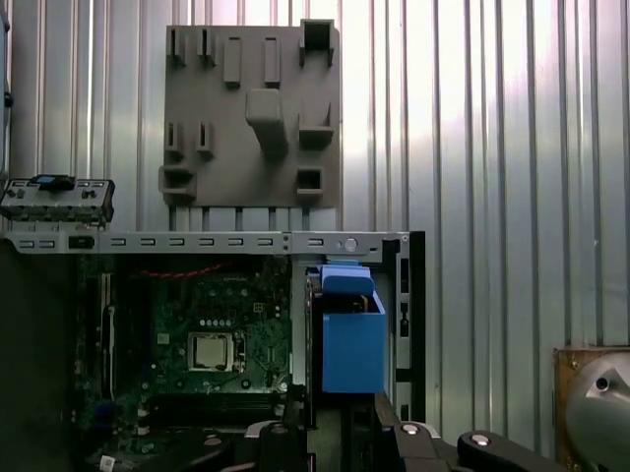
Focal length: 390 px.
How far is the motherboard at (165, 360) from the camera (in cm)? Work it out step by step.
True size ≈ 24.2 cm
Endpoints: (75, 360), (289, 360)
Size in pixels = 289 - 75 = 214 px
Depth = focal length × true size / size in pixels = 390 × 24.2 / 214 = 44.1 cm
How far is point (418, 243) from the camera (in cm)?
29.6
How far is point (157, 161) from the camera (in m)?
0.46
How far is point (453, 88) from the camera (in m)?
0.47
